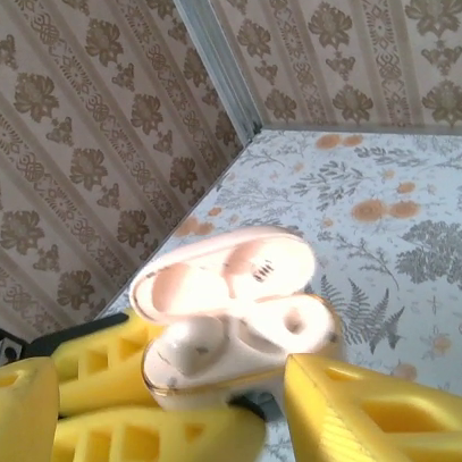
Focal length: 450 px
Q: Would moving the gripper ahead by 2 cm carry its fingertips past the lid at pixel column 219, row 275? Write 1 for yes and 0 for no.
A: 0
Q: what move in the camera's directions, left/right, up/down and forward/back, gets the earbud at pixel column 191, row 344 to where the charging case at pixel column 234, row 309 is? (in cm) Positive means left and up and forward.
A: [-1.3, +0.6, +1.4]
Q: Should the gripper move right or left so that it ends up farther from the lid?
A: left
